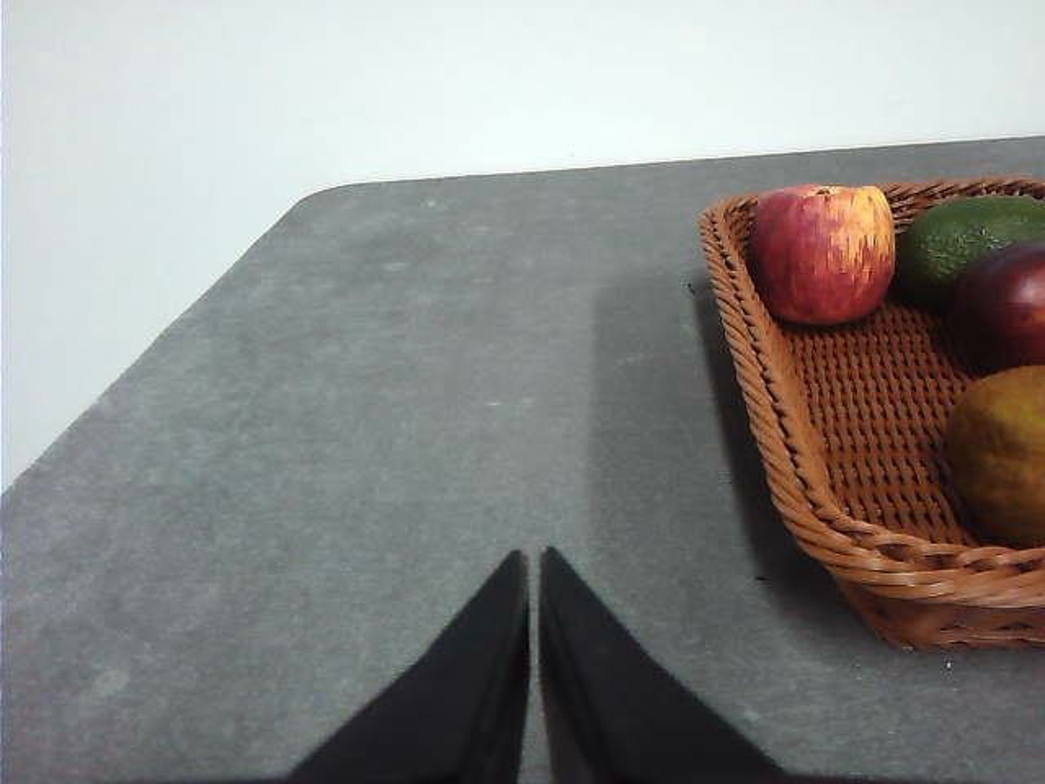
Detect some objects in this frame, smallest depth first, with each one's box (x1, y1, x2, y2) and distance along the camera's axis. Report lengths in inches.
brown round fruit: [945, 366, 1045, 547], 9.7 in
red apple: [949, 240, 1045, 371], 12.6 in
brown wicker basket: [700, 176, 1045, 648], 12.7 in
red apple: [751, 185, 895, 325], 14.1 in
green avocado: [893, 196, 1045, 312], 14.5 in

